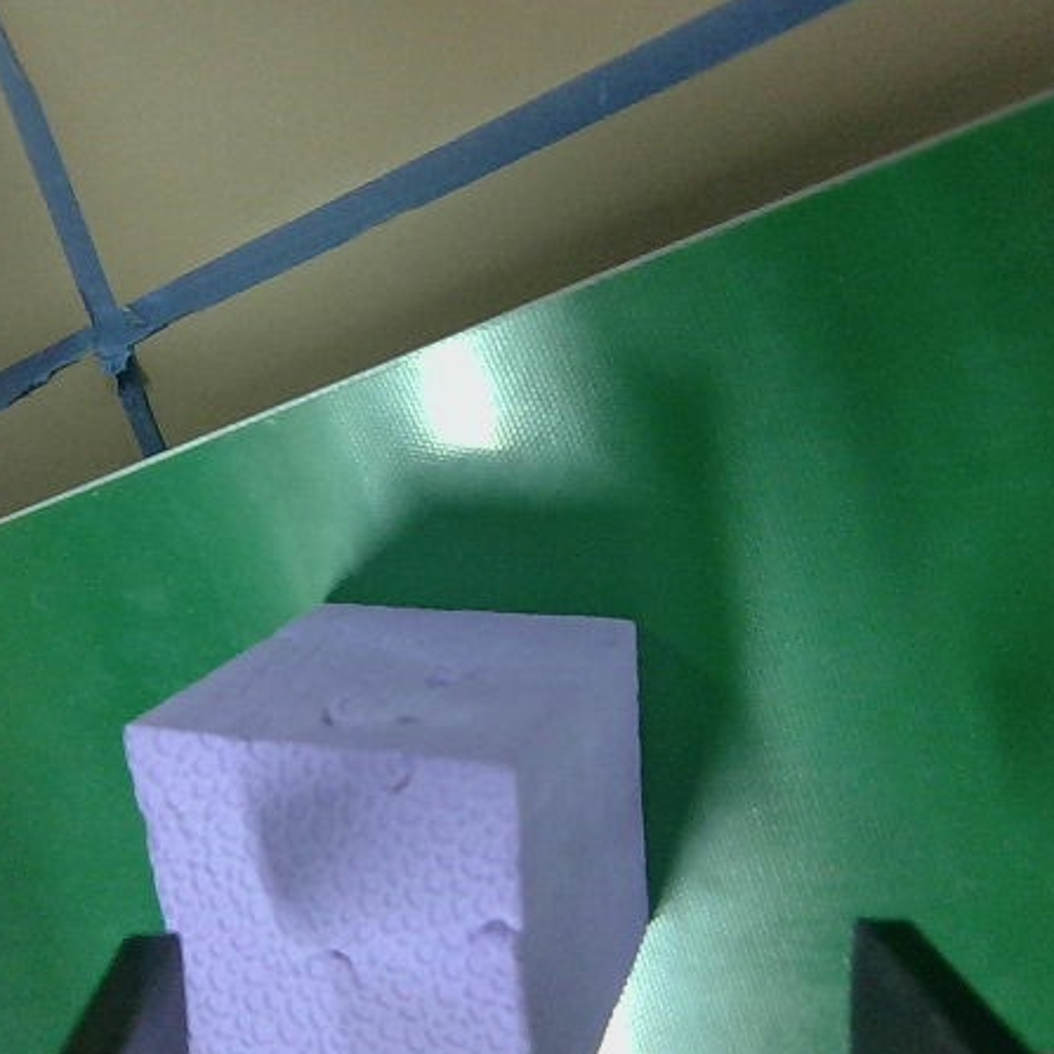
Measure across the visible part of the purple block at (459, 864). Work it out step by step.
Actual span ≈ 8.1 cm
Opposite edges: (152, 864), (644, 864)
Apparent span = 644 - 152 = 492 px
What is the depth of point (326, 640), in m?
0.19
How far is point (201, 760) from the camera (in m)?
0.16
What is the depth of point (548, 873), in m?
0.15
